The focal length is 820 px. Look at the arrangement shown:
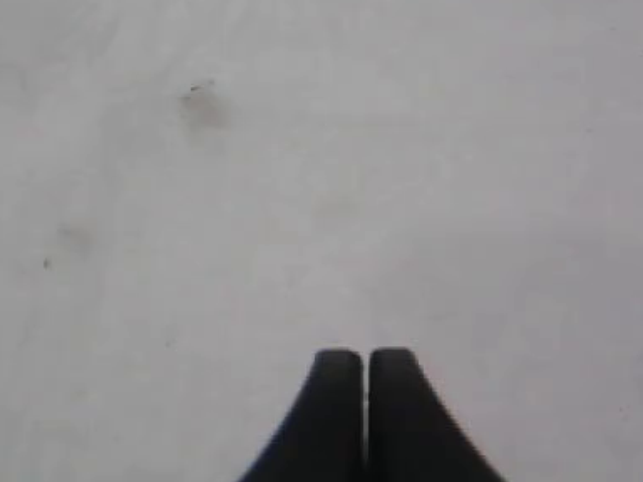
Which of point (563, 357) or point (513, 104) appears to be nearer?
point (563, 357)

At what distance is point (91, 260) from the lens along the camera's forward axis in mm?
236

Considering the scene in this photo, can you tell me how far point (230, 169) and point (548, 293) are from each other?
105mm

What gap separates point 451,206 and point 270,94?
7.4 cm

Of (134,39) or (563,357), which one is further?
(134,39)

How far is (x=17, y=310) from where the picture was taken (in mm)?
225

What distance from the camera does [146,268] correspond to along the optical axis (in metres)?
0.237

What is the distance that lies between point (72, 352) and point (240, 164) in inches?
3.05

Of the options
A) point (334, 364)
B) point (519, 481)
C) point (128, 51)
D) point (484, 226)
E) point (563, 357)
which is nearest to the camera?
point (334, 364)

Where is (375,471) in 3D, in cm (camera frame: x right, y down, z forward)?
(0.7, 2.8, 10.1)

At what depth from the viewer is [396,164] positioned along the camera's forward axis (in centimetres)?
26.8

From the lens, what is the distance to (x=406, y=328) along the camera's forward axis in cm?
23.2

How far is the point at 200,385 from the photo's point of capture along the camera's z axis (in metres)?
0.218

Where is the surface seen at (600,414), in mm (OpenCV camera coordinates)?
(76, 47, 223)

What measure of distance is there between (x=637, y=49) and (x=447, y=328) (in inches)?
6.15

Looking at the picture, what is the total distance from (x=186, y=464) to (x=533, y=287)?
11.1 centimetres

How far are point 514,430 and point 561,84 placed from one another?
0.458 ft

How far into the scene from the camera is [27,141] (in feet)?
0.848

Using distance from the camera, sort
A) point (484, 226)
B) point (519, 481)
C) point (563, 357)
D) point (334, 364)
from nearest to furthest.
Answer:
point (334, 364)
point (519, 481)
point (563, 357)
point (484, 226)

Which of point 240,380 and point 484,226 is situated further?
point 484,226

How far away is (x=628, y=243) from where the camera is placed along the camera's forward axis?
0.257 meters

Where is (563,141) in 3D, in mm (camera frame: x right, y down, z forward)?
(85, -35, 281)

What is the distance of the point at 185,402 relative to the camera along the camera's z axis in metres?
0.214
